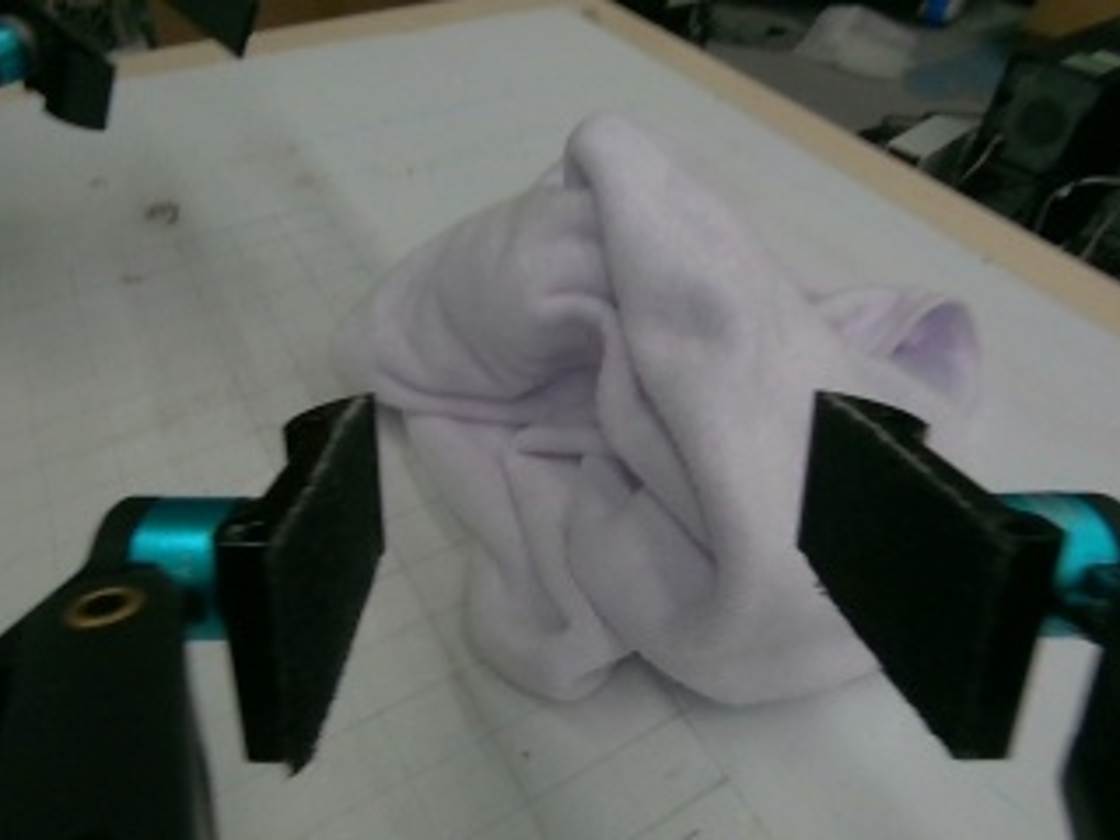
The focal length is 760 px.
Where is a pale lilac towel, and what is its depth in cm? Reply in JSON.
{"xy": [600, 351], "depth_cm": 21.5}
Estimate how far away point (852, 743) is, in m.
0.199
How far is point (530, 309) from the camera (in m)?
0.211
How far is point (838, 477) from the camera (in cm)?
9.5
